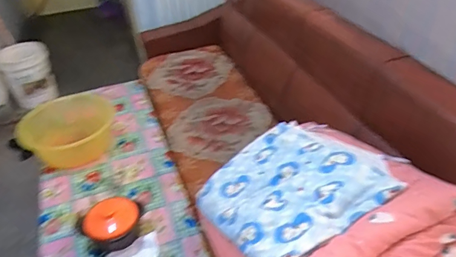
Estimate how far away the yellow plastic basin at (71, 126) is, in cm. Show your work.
Edges: (14, 130), (111, 130)
Real span ≈ 39.2 cm
Span in the image = 111 - 14 = 97 px
Focal length ≈ 390 px
Depth = focal length · real span / span in the image = 390 · 39.2 / 97 = 157.6 cm
